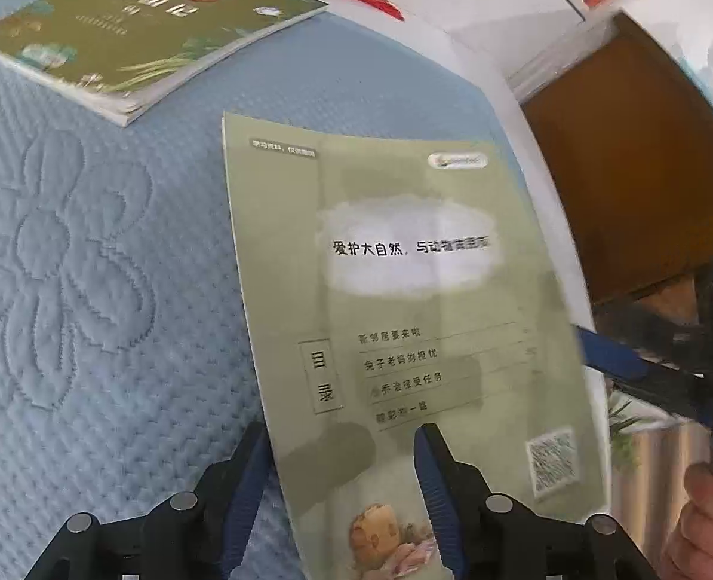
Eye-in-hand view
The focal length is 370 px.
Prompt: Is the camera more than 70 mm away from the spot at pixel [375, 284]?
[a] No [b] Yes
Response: [b] Yes

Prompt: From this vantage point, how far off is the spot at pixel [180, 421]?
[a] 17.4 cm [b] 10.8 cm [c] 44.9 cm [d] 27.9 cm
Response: [b] 10.8 cm

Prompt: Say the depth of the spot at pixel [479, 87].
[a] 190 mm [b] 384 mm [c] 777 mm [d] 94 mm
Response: [b] 384 mm

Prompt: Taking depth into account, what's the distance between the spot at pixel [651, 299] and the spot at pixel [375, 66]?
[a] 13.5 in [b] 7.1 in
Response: [a] 13.5 in

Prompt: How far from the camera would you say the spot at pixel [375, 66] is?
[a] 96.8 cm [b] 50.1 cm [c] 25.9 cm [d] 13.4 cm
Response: [c] 25.9 cm

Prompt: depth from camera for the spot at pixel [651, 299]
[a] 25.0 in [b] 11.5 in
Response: [b] 11.5 in

